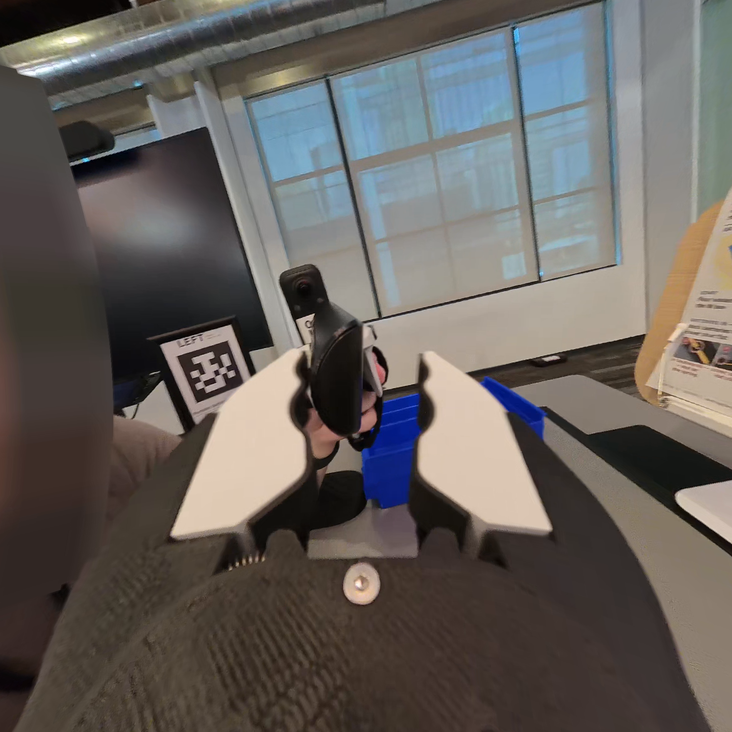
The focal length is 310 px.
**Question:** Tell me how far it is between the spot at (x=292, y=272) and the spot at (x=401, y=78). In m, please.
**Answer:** 3.241 meters

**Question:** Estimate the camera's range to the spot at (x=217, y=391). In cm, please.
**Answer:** 97.0 centimeters

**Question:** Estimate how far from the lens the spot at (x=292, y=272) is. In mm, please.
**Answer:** 321 millimeters

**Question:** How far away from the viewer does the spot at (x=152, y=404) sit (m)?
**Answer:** 2.838 meters

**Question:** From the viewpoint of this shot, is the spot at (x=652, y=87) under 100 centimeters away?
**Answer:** no

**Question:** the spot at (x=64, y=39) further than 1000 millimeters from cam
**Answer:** yes

